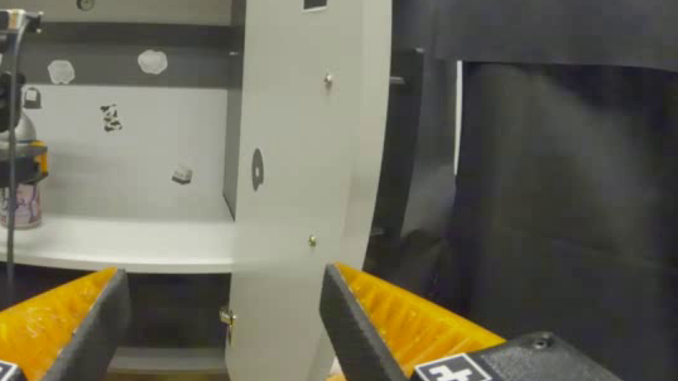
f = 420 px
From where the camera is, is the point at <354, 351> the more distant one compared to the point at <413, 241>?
No
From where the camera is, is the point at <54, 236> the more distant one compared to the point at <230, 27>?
No
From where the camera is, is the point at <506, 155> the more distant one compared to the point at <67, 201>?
Yes
